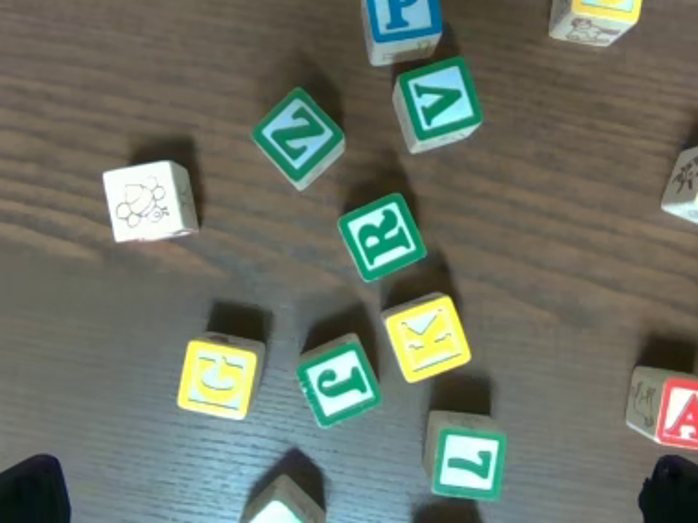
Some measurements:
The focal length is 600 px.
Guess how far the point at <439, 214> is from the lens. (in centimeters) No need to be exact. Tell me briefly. It's 29 centimetres away.
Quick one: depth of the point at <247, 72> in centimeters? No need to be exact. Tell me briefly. Roughly 28 centimetres from the viewpoint.
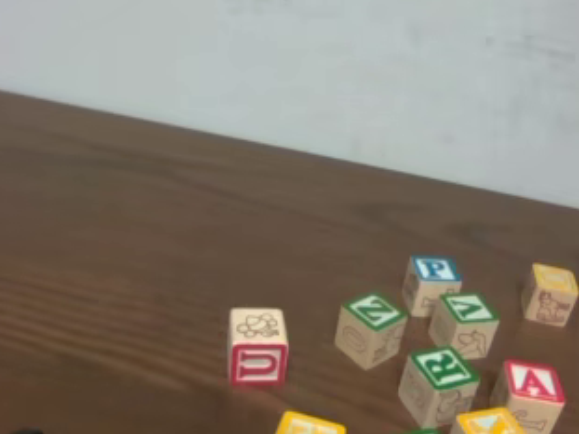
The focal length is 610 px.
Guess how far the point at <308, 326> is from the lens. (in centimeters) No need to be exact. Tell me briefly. It's 38 centimetres away.
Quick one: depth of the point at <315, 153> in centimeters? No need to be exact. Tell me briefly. Roughly 64 centimetres from the viewpoint.
